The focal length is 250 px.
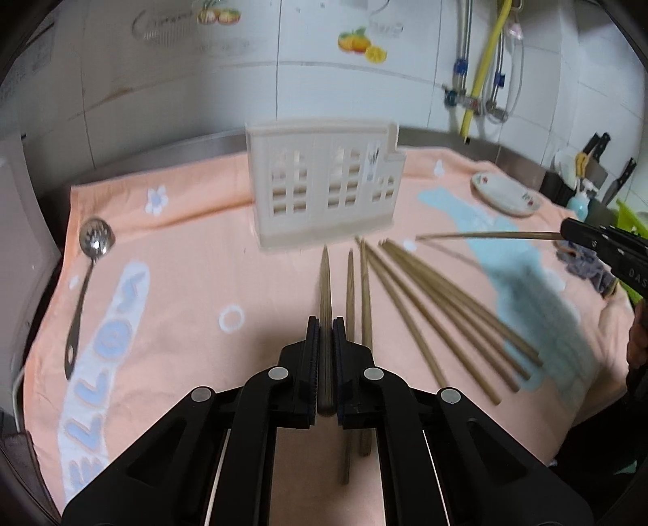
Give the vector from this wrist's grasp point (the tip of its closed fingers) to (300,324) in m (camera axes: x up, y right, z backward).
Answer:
(-0.021, -0.023, -0.086)

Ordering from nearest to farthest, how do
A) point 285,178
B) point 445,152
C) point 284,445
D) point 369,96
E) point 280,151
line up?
point 284,445 → point 280,151 → point 285,178 → point 369,96 → point 445,152

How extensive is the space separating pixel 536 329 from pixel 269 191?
34.5 centimetres

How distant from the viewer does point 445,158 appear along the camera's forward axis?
49.0 cm

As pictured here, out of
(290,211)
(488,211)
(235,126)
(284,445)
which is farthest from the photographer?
(488,211)

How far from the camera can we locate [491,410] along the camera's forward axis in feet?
0.487

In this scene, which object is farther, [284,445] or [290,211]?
[290,211]

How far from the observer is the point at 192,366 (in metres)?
0.173

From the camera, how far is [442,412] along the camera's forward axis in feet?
0.179

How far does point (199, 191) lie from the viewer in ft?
1.094

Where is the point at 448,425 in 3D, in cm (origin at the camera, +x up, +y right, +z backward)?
(-4.3, 3.2, -4.9)

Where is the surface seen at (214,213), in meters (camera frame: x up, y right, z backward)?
(0.074, -0.172, -0.352)

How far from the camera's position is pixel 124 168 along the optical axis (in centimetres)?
26.9

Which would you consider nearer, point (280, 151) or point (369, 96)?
point (280, 151)

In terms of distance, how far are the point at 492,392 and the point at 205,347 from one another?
253 millimetres

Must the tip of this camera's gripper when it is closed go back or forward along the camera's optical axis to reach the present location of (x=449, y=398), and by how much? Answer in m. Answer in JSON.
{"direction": "back", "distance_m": 0.071}

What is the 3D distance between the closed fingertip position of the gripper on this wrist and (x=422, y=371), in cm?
11.2

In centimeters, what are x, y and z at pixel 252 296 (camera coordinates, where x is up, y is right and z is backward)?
(-3.4, -7.3, -23.8)

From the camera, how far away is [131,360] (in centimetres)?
16.4

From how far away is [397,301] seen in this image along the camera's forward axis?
0.784 feet

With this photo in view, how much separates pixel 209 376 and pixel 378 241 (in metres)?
0.251

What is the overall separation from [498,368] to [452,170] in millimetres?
480

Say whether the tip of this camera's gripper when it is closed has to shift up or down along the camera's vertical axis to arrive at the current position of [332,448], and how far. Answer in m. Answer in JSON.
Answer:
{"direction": "down", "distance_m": 0.093}

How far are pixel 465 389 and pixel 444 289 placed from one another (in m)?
0.118

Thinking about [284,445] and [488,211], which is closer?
[284,445]

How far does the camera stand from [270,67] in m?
0.293

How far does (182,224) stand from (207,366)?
0.238m
